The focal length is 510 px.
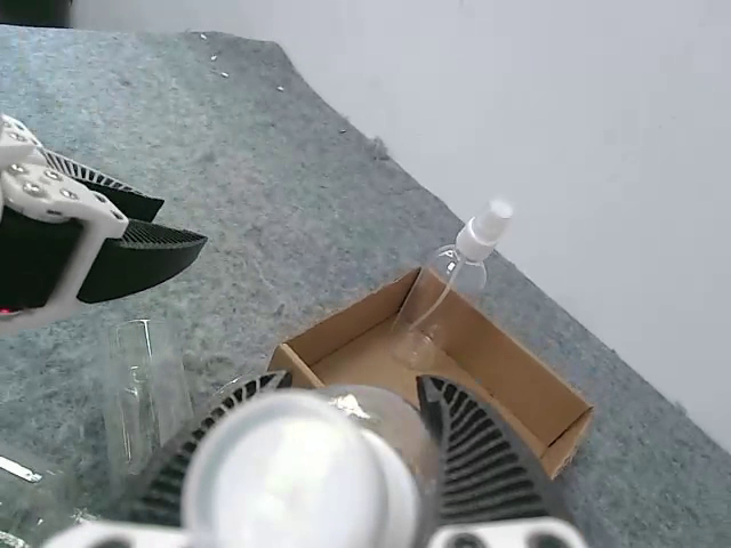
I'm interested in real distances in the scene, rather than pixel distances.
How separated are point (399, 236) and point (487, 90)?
174 mm

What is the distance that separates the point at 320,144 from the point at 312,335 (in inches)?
12.94

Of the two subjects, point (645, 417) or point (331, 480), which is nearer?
point (331, 480)

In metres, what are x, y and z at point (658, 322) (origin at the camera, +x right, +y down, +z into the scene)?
(0.255, 0.043, 0.468)

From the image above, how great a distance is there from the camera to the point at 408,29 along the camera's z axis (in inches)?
22.51

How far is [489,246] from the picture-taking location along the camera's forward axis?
1.039 feet

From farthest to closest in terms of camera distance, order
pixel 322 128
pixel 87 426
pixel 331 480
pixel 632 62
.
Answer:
pixel 322 128 > pixel 632 62 > pixel 87 426 > pixel 331 480

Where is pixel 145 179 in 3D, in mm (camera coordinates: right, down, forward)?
(-199, -82, 445)

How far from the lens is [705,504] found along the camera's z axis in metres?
0.40

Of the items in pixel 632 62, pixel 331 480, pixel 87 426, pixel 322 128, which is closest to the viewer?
pixel 331 480

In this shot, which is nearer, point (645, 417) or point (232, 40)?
point (645, 417)

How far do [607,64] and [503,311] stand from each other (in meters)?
0.23

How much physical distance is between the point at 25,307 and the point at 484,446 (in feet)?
0.49

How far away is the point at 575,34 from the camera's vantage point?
0.45m

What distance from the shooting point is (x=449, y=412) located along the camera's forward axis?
0.349 feet

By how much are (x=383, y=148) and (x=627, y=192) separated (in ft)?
0.97

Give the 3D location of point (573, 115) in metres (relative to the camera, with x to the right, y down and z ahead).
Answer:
(0.180, -0.145, 0.471)

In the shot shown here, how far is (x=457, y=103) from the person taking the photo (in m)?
0.55

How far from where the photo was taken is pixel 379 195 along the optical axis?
0.56 metres

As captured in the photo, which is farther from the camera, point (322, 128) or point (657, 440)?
point (322, 128)

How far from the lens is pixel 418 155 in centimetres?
60.9

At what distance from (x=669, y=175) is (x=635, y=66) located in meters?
0.09

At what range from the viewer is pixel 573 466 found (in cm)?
37.6
